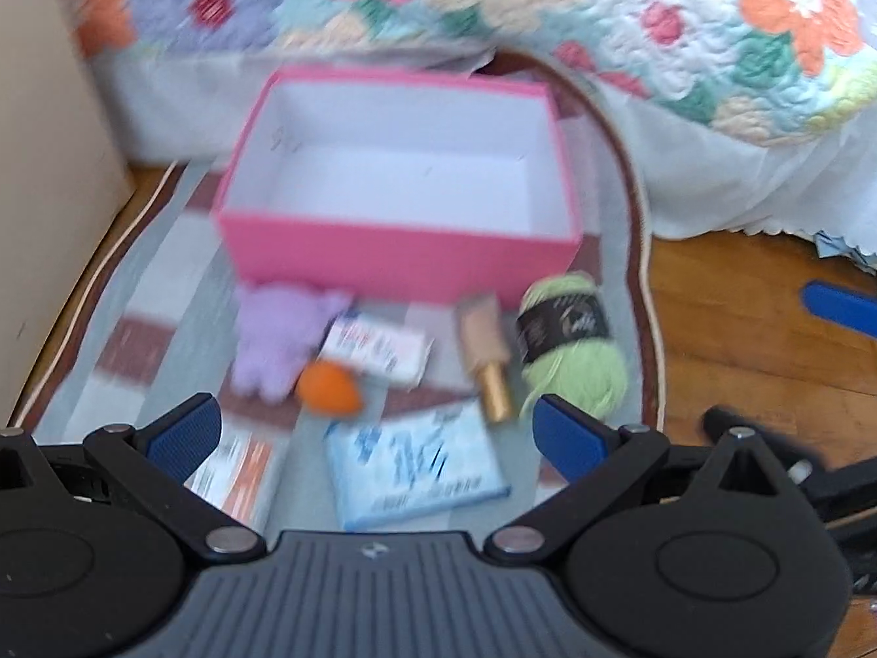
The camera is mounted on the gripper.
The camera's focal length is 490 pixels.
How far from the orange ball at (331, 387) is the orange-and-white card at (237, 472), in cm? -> 9.7 centimeters
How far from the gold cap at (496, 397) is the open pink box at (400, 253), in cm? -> 13.6 centimeters
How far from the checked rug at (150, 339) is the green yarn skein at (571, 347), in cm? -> 36.3 centimeters
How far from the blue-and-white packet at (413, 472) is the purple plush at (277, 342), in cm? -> 14.7 centimeters
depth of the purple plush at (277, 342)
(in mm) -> 386 millimeters
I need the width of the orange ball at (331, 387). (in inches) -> 2.1 inches
